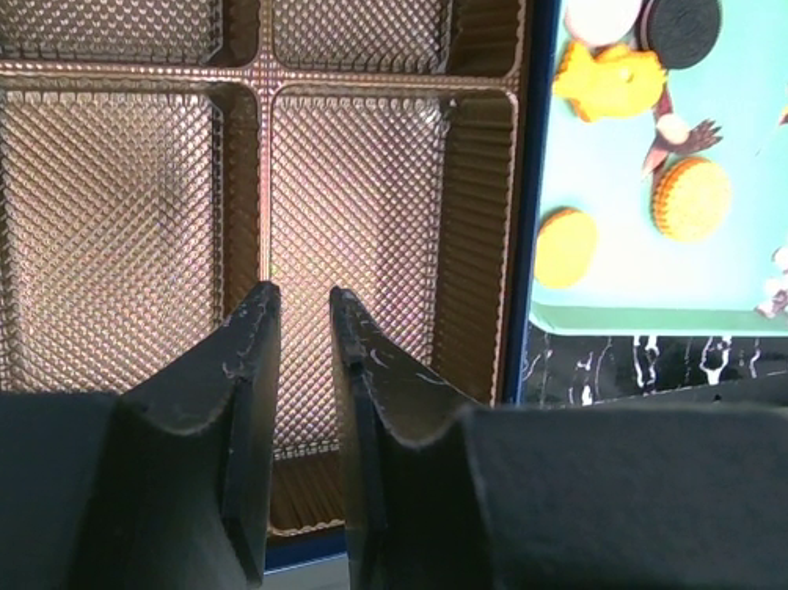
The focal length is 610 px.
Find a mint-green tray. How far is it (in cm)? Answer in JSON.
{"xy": [650, 283], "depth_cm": 35.7}
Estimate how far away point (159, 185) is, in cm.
24.3
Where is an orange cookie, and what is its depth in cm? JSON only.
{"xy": [693, 198], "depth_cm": 33.9}
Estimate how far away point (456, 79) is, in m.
0.23
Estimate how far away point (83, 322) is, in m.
0.24
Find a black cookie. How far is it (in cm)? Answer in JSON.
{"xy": [682, 13], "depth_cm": 30.6}
